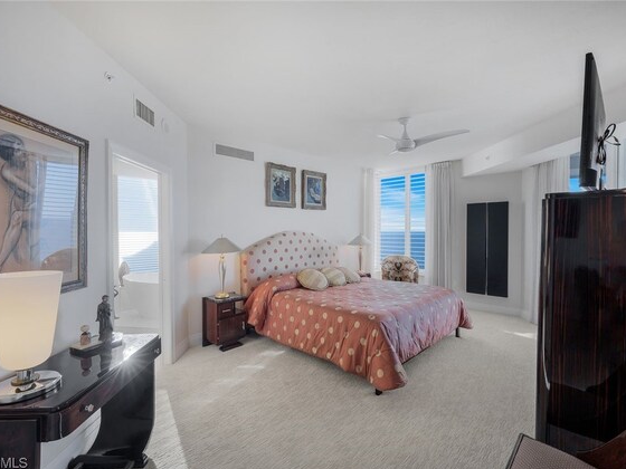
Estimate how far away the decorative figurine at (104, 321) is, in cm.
178.7
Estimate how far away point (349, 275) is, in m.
4.617
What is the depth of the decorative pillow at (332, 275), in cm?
439.5
